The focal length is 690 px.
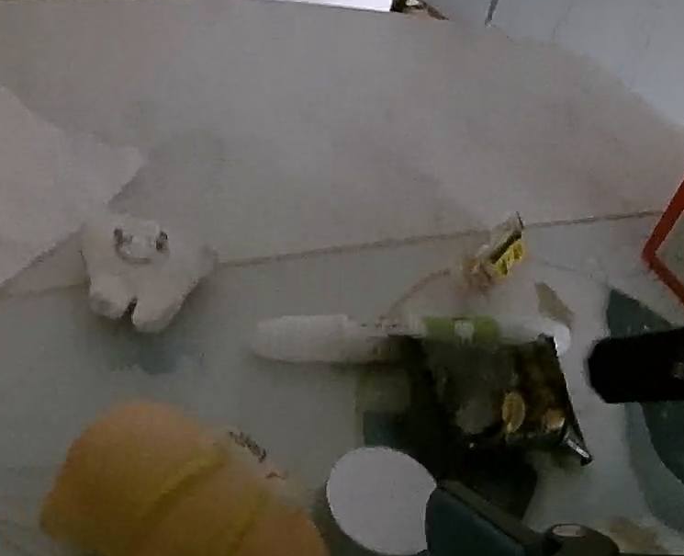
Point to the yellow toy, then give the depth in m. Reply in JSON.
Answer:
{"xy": [185, 521], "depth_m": 0.148}

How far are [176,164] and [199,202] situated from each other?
0.032m

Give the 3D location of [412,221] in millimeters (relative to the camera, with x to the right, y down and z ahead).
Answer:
(36, -29, 351)

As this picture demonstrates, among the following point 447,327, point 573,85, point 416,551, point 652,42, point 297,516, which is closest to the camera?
point 297,516

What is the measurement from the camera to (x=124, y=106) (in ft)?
1.166

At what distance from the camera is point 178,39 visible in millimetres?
436

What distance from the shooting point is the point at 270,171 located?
34.7 centimetres

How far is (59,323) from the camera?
0.235 m

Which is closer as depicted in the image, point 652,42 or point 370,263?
point 370,263

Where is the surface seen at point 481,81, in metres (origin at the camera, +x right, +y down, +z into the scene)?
(0.117, -0.158, 0.537)

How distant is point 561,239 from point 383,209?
114mm

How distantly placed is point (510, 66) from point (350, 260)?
1.192ft

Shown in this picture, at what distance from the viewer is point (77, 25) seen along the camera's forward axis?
1.373ft

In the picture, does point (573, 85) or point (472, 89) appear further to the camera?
point (573, 85)

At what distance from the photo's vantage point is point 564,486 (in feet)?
0.824

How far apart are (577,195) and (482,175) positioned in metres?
0.075

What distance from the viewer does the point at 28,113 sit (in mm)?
325

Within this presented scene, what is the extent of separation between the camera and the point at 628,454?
27.5cm
